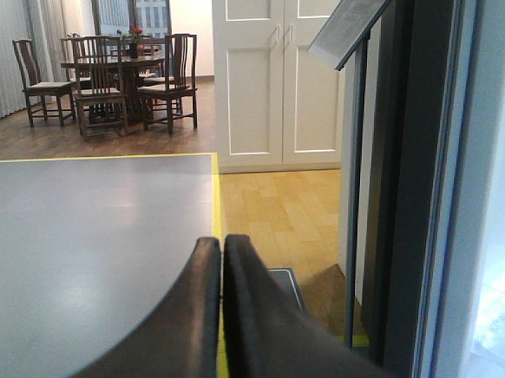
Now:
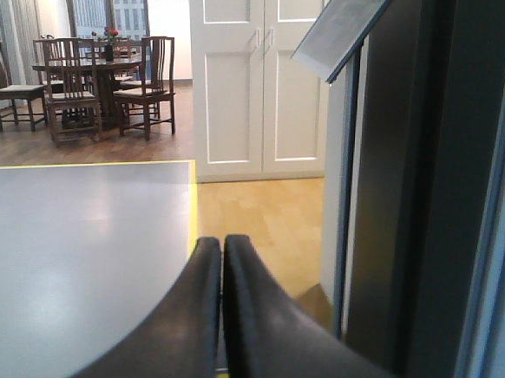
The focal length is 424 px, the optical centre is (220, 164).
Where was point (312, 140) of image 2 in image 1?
[331, 132]
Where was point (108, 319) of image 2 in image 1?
[140, 293]
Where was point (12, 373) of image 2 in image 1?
[56, 337]
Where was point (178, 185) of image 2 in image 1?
[201, 176]
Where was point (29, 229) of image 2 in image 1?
[63, 214]
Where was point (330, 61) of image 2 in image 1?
[340, 53]
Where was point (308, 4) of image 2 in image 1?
[327, 2]
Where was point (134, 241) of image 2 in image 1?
[161, 226]
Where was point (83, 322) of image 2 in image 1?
[118, 295]
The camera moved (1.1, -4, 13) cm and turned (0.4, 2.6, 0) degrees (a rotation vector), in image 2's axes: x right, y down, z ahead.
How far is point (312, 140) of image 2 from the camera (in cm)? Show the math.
Same point in image 1: (331, 132)
Lens distortion: small
Corrected for the turn = (331, 132) rotated by (-0.4, -2.6, 0) degrees = (311, 135)
Disparity in y = 135 - 140 = -5 px, too small to triangulate
Estimated depth: about 296.1 cm
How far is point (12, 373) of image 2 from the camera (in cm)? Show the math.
Same point in image 1: (56, 337)
Lens distortion: small
Corrected for the turn = (56, 337) rotated by (-0.4, -2.6, 0) degrees = (33, 344)
Disparity in y = 344 - 373 = -29 px
Pixels from centre = 344 - 164 = 180 px
Depth = (focal length * move down - pixels from centre * move ahead) / disparity = (424 * (-4) - 180 * 13) / (-29) = (-1696 - 2340) / (-29) = -4036 / (-29) = 139.2 cm
